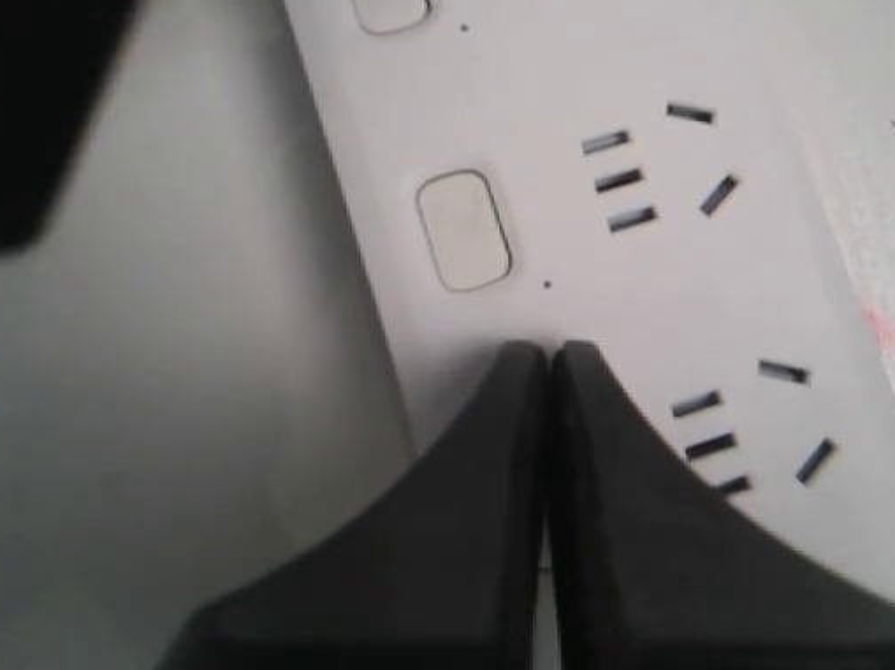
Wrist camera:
In the wrist view, how should the gripper be shifted to sit in line with the strip near x=679, y=284? Round it. Don't use digits.
Answer: two centimetres to the right, then two centimetres up
Quick check: fingertips to the strip near x=679, y=284, along the approach axis, how far? Round it. Don't use digits.
Answer: one centimetre
